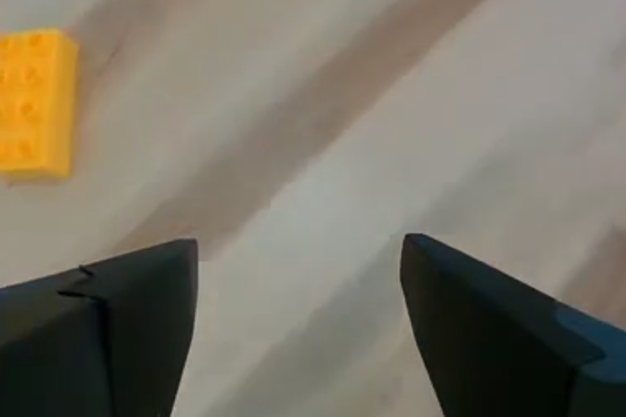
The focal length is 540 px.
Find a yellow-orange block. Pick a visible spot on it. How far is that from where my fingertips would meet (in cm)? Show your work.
Where the fingertips would meet: at (299, 260), depth ≈ 11.0 cm
Yellow-orange block: at (30, 113), depth ≈ 24.1 cm
Ahead = object depth - fingertip depth = 24.1 - 11.0 = 13.1 cm
Right of the fingertips ≈ -10.9 cm
Down from the fingertips ≈ -4.3 cm
Distance = √(ahead² + right² + down²) = √(13.1² + (-10.9)² + (-4.3)²) = 17.6 cm
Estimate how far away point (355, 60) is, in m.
0.236
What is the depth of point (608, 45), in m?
0.214
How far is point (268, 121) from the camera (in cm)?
23.8
